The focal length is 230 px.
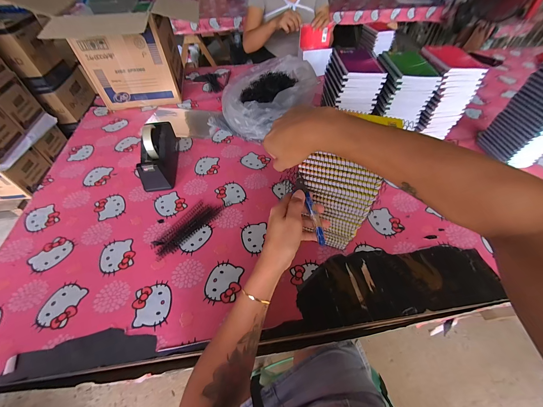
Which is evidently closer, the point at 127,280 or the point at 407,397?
the point at 127,280

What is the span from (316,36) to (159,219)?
1.003m

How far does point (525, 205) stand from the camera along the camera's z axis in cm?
19.5

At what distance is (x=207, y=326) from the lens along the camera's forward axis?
43.1 centimetres

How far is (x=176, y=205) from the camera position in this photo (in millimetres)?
612

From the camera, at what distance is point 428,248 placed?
1.733ft

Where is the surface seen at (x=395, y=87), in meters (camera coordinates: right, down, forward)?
(0.256, -0.241, 0.474)

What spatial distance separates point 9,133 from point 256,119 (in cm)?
198.3

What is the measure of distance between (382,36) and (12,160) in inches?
92.61

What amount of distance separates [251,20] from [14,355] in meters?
1.410

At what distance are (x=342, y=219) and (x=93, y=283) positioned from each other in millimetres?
528

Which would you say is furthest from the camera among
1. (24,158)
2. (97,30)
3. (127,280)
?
(24,158)

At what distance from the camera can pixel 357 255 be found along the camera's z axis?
521mm

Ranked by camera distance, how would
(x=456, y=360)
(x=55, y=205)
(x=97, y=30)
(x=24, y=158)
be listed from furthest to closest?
(x=24, y=158) > (x=456, y=360) > (x=97, y=30) > (x=55, y=205)

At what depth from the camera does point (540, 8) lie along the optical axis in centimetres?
155.2

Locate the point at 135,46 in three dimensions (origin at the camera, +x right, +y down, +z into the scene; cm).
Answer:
(-46.1, -53.3, 77.7)

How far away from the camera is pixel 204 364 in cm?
30.3

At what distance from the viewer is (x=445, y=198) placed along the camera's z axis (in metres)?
0.227

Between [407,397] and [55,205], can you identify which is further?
[407,397]

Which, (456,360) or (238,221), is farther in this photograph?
(456,360)

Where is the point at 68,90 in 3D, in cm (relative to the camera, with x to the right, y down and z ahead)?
(-184.0, -102.5, 208.0)

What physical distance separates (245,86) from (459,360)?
1.648 m

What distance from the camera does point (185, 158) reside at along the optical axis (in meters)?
0.736
